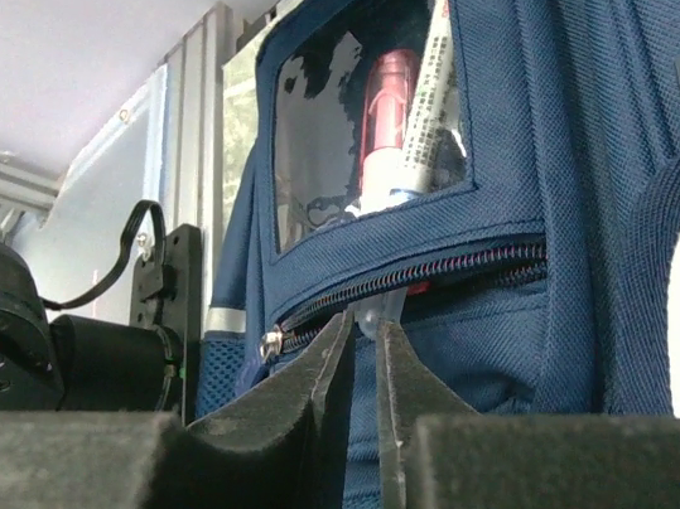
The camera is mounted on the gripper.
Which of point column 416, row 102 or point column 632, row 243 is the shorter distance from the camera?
point column 632, row 243
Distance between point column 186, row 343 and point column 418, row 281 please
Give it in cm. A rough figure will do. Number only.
22
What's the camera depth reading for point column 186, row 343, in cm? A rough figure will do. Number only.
33
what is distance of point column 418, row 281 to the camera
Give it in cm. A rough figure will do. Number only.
14
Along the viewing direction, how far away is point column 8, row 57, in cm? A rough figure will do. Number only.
49
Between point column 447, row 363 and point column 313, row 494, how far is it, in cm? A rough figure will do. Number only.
8
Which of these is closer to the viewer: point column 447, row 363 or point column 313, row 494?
point column 313, row 494
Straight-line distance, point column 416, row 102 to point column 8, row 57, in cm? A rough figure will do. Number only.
47
